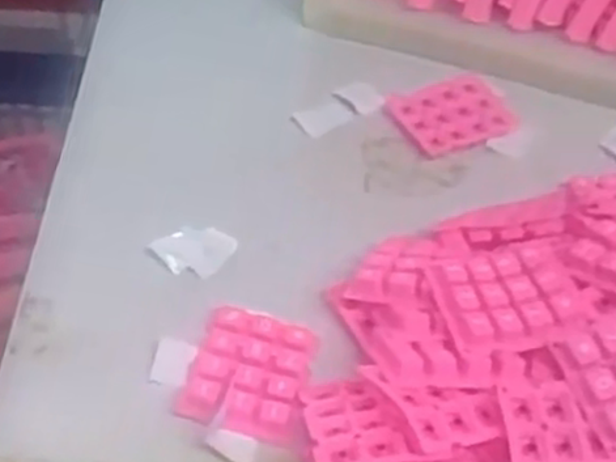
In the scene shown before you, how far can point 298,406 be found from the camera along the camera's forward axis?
0.40m

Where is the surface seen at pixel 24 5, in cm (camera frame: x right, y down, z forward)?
(-33.8, -26.8, 110.4)

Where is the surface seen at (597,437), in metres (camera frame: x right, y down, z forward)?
(0.111, 0.080, 0.368)

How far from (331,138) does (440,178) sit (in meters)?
0.07

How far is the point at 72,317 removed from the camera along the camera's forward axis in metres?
0.43

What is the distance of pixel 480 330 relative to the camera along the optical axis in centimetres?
38.5

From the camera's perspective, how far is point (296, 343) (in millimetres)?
416

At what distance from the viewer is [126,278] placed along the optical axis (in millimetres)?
447

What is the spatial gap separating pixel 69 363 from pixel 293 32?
0.945ft

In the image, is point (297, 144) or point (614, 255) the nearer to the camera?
point (614, 255)

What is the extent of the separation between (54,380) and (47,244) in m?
0.09

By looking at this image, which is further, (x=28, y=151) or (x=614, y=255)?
(x=28, y=151)

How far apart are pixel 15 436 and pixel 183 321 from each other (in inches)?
3.53

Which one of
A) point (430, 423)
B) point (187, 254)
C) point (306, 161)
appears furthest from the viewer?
point (306, 161)

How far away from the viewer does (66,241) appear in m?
0.47

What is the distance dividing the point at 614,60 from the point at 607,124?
0.04m

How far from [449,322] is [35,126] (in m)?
0.94

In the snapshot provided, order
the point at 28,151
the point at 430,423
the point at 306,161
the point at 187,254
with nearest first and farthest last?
the point at 430,423, the point at 187,254, the point at 306,161, the point at 28,151

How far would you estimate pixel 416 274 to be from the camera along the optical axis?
0.42 m

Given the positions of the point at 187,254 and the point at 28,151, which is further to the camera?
the point at 28,151

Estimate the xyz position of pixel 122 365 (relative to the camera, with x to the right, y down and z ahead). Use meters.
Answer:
(-0.082, 0.059, 0.412)

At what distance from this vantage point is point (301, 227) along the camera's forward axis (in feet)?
1.57

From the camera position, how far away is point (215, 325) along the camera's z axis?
41.8cm
